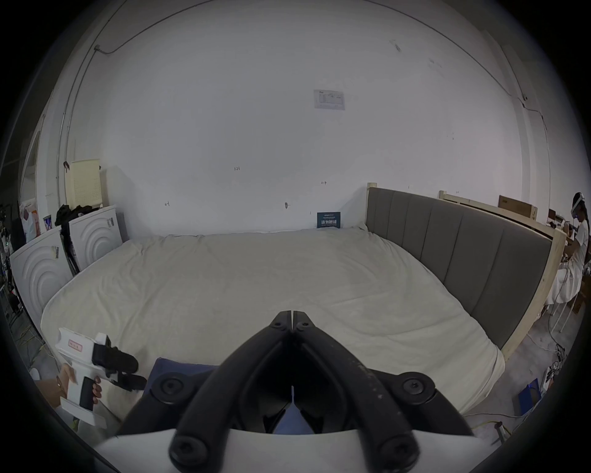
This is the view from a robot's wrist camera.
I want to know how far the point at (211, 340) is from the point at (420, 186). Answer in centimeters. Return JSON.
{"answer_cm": 172.4}
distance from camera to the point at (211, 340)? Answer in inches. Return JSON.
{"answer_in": 14.3}
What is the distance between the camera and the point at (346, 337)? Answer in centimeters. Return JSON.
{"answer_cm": 37.2}
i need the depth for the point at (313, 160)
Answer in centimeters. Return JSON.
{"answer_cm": 115.2}
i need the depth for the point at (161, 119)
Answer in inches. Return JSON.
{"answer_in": 36.6}
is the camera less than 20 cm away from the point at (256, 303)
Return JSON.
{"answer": false}
